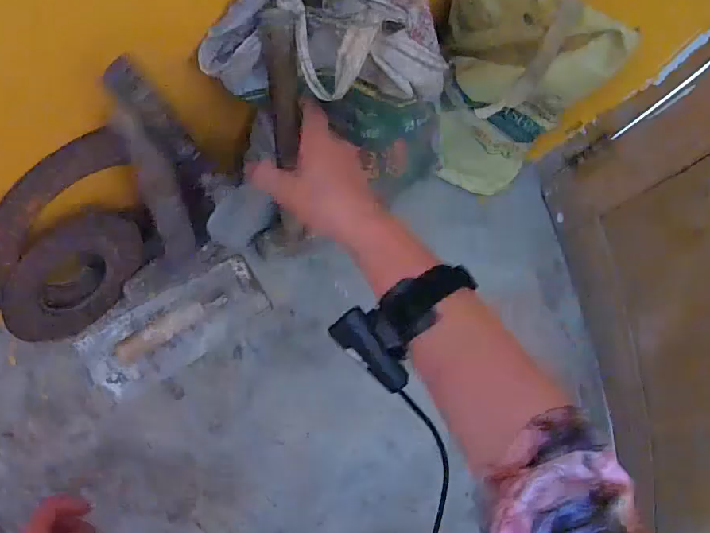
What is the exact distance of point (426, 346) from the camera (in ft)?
1.076

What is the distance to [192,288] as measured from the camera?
1.882 ft

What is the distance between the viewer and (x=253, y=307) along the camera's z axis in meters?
0.598

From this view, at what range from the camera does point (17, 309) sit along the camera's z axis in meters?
0.391

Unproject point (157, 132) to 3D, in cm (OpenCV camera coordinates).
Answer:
(-13.7, -10.1, 32.6)

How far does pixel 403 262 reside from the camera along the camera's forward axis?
35.5 centimetres

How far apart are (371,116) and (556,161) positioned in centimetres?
46.5

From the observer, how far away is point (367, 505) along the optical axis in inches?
22.51

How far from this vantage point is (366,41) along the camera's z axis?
327 mm

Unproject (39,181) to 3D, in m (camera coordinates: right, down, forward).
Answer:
(-0.246, -0.077, 0.329)

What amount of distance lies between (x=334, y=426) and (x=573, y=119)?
1.891 feet

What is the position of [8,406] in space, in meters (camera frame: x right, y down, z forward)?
(-0.393, 0.160, 0.443)

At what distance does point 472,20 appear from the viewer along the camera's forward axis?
22.96 inches

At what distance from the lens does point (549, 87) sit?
0.509 m

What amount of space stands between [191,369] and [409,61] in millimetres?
422
